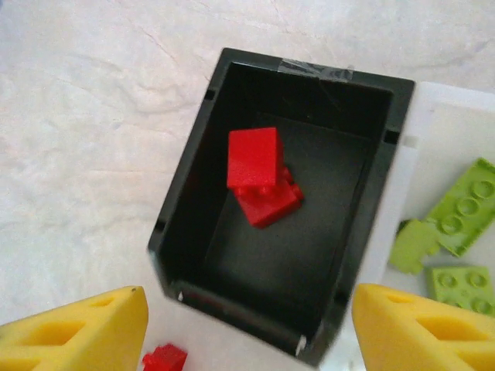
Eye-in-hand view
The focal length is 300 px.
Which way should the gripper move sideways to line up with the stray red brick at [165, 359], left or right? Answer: left
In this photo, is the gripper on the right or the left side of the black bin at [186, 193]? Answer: right
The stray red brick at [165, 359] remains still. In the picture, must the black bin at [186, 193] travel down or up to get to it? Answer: down
